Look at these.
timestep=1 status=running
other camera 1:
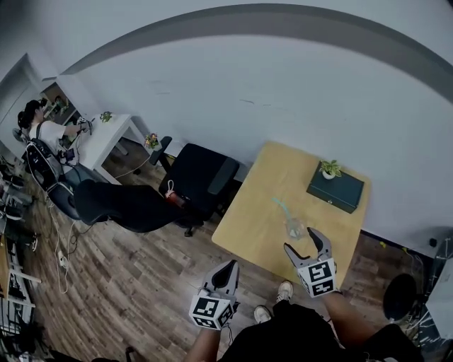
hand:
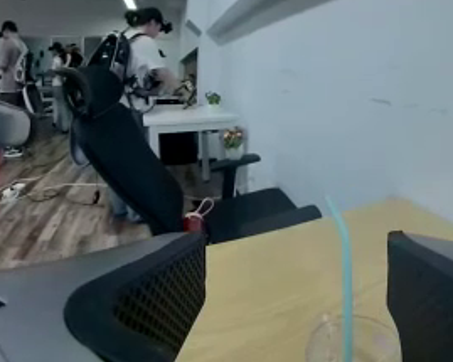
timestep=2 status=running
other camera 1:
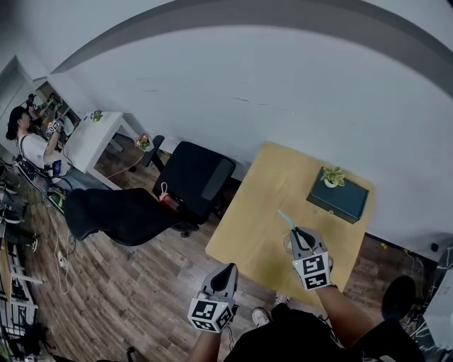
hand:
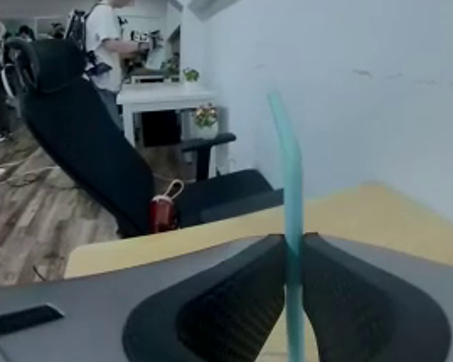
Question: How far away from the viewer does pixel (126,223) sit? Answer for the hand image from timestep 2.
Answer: Pixel (126,223) has a depth from the camera of 27.9 inches.

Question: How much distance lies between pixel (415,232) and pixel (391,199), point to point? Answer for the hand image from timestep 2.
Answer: The distance separating pixel (415,232) and pixel (391,199) is roughly 4.2 inches.

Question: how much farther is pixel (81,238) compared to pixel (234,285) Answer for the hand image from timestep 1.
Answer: From the camera, pixel (81,238) is more distant than pixel (234,285) by 51.2 inches.

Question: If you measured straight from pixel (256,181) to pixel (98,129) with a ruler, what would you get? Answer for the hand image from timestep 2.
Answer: As the crow flies, pixel (256,181) to pixel (98,129) is 26.1 inches.

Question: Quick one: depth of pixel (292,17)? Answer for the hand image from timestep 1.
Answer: Looking through the camera, pixel (292,17) is about 37.2 inches away.

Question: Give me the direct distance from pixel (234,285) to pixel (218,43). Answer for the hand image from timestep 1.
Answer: The estimated distance from pixel (218,43) to pixel (234,285) is 96.6 inches.

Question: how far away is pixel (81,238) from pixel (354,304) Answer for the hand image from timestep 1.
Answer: Pixel (354,304) and pixel (81,238) are 70.2 inches apart.

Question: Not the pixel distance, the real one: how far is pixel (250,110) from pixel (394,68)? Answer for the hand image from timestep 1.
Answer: Pixel (250,110) and pixel (394,68) sit about 45.9 inches from each other.

